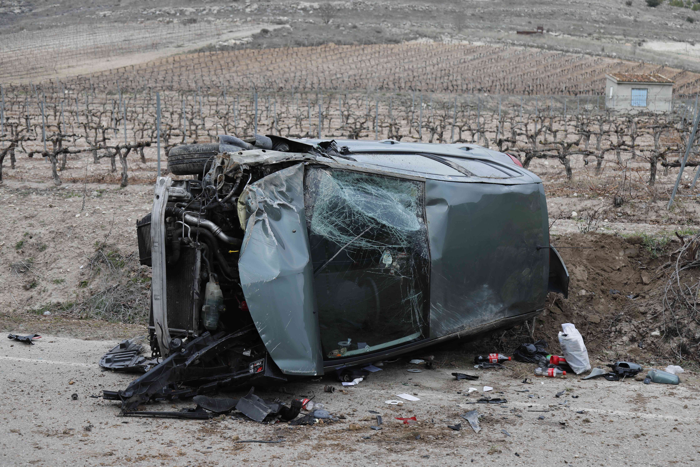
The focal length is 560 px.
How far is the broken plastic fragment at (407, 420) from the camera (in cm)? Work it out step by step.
Opposite edges: (394, 418), (415, 417)
Actual span ≈ 15.4 cm
Apparent span = sqrt((415 - 394)^2 + (418 - 417)^2) = 21 px
Depth = focal length * actual span / apparent span = 560 * 15.4 / 21 = 410.7 cm
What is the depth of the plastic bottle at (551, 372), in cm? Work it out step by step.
Opposite edges: (533, 371), (566, 372)
Actual span ≈ 29.9 cm
Apparent span = sqrt((566 - 533)^2 + (372 - 371)^2) = 33 px
Depth = focal length * actual span / apparent span = 560 * 29.9 / 33 = 507.4 cm
